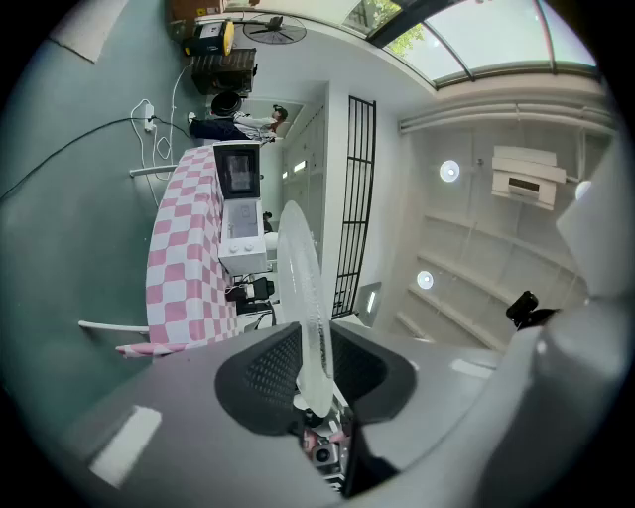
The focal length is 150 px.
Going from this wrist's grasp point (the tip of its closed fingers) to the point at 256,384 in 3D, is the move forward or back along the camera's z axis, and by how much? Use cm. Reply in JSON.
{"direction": "back", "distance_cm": 5.2}

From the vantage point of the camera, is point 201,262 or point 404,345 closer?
point 404,345

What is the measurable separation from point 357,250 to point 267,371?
399.2 centimetres

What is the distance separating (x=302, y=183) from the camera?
4324mm

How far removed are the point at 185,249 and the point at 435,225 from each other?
4.888 metres

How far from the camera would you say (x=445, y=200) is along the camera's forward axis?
2954 mm

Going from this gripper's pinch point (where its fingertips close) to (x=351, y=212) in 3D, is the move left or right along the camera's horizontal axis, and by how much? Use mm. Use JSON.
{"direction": "right", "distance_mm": 870}

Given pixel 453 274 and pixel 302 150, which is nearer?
pixel 453 274

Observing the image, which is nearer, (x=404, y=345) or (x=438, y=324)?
(x=404, y=345)

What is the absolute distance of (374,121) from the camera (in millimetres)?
2695

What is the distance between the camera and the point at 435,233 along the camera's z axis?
3.466 m

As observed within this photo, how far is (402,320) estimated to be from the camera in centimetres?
433.1

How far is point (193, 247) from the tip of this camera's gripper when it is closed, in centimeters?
62.2

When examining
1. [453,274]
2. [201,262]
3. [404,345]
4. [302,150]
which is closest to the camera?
[404,345]

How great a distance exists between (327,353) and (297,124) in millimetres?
5258

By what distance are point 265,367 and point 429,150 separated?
510.6cm

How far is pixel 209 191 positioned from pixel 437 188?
4.696m

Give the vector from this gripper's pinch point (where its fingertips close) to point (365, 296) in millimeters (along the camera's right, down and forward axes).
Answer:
(1643, 1380, 4512)

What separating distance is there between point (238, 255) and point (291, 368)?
0.737 meters

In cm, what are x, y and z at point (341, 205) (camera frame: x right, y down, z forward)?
(58.2, -100.3, 312.4)

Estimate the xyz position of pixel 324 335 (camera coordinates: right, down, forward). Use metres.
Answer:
(0.007, 0.062, 0.102)

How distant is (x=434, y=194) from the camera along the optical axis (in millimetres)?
3230

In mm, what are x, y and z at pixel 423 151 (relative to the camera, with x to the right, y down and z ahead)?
(2977, -2781, 3113)

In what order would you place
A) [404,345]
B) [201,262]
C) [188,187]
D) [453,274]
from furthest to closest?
[453,274]
[188,187]
[201,262]
[404,345]

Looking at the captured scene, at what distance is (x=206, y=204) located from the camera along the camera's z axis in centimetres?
59.9

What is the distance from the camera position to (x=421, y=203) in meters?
3.659

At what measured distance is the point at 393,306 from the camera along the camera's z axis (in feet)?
15.560
